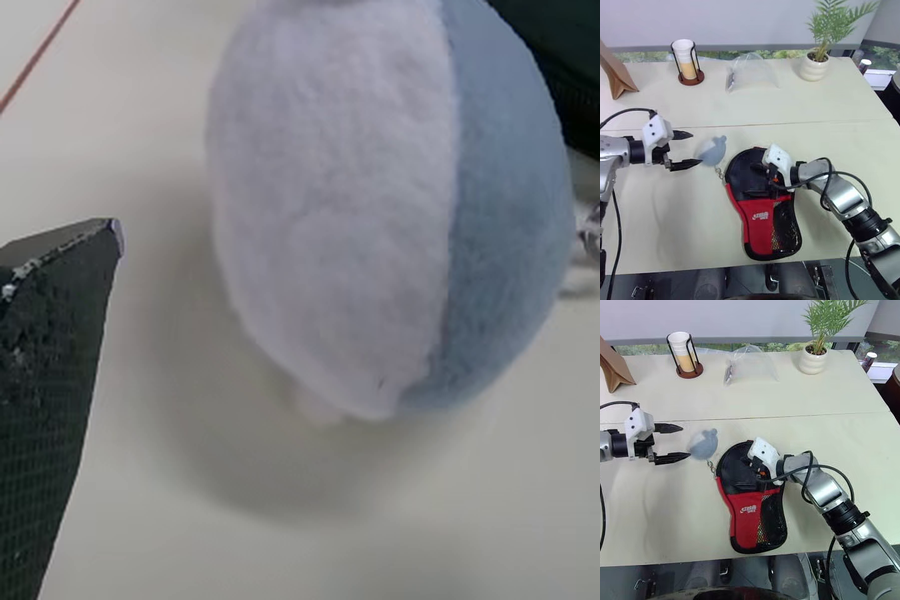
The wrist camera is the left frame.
Would a ruler show the grey-white plush charm near (x=382, y=236) as wider than 3 inches? (Y/N)

N

Depth of the grey-white plush charm near (x=382, y=236) from the viewer?

4.6 inches or so.

